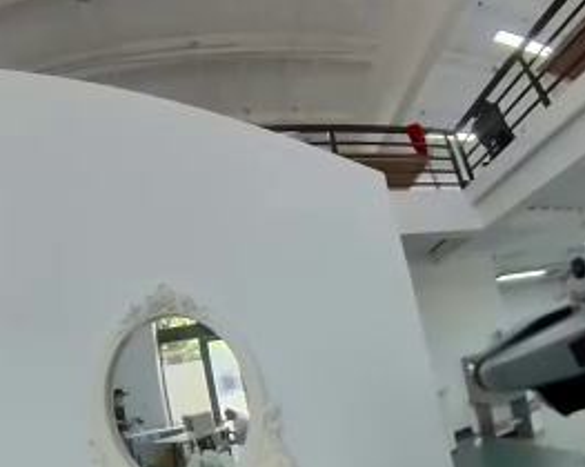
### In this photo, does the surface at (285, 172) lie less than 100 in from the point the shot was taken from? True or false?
True

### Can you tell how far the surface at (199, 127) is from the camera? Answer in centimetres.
149.2 cm

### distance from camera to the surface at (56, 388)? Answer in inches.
39.1 in

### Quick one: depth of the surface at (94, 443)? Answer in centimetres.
91.5 cm

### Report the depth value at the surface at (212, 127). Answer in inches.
59.0 in

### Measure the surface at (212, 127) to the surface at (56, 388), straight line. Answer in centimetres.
117.3 cm

